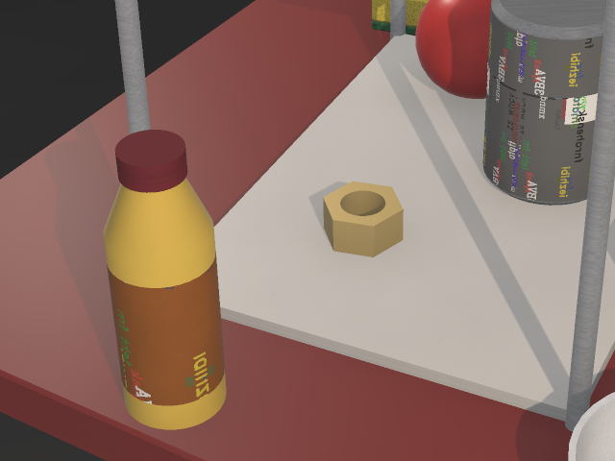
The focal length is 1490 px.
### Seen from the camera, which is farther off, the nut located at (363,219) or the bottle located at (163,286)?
nut

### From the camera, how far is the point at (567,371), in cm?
71.2

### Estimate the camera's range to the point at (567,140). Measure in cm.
79.7

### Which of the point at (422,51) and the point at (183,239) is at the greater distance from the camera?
point at (422,51)

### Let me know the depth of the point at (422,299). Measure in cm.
76.0

